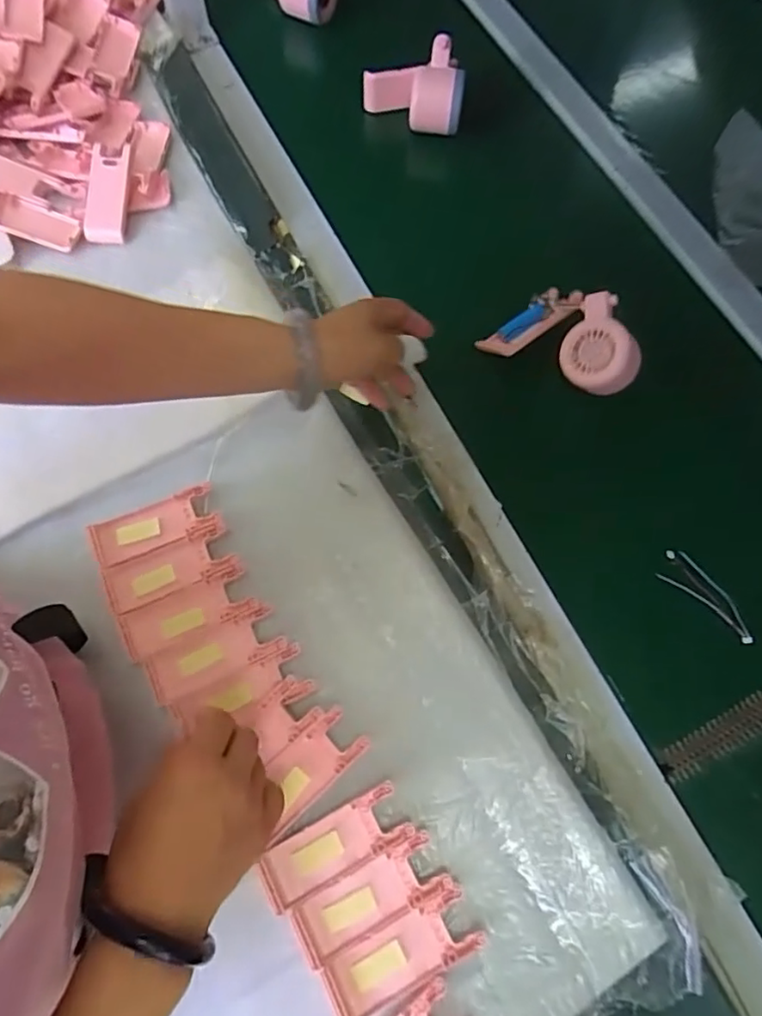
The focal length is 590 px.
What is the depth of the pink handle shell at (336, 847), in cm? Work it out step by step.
Edge pixels: (261, 877), (392, 792)
Real size: about 10.8 cm
Size in pixels = sqrt((392 - 261)^2 + (877 - 792)^2) = 156 px
Distance from the camera = focal length * real size / size in pixels = 590 * 10.8 / 156 = 40.8 cm
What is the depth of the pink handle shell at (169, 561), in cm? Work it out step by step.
Edge pixels: (105, 588), (219, 532)
Real size: about 10.2 cm
Size in pixels = sqrt((219 - 105)^2 + (588 - 532)^2) = 127 px
Distance from the camera = focal length * real size / size in pixels = 590 * 10.2 / 127 = 47.4 cm
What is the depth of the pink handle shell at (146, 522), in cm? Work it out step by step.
Edge pixels: (93, 549), (204, 507)
Real size: about 9.8 cm
Size in pixels = sqrt((204 - 93)^2 + (549 - 507)^2) = 119 px
Distance from the camera = focal length * real size / size in pixels = 590 * 9.8 / 119 = 48.6 cm
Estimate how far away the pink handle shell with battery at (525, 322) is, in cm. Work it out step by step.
Edge pixels: (486, 353), (575, 290)
Real size: about 10.2 cm
Size in pixels = sqrt((575 - 486)^2 + (353 - 290)^2) = 109 px
Distance from the camera = focal length * real size / size in pixels = 590 * 10.2 / 109 = 55.2 cm
